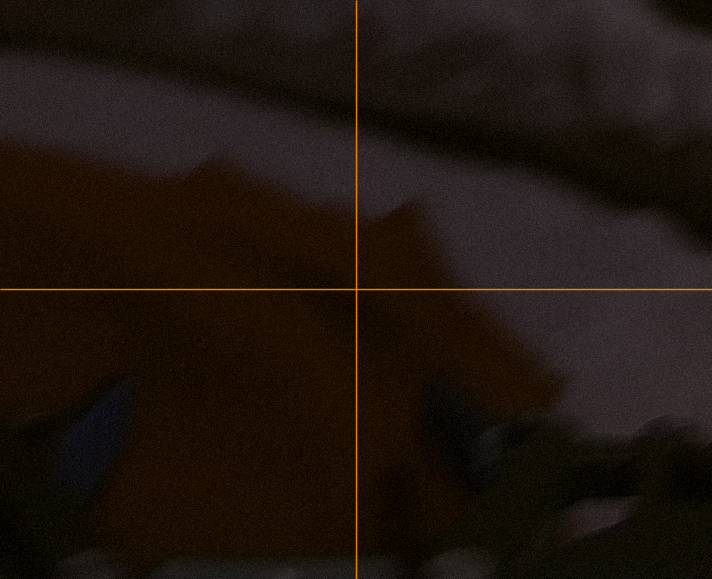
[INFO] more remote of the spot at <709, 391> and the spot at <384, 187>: the spot at <384, 187>
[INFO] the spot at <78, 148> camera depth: 12 inches
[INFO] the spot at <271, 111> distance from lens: 16 inches
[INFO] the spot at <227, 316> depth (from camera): 9 inches
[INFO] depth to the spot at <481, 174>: 17 inches
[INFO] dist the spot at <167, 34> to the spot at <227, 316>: 10 inches
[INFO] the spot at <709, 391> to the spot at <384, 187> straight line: 9 inches
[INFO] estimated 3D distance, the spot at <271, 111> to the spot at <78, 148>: 6 inches
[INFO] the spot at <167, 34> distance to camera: 15 inches
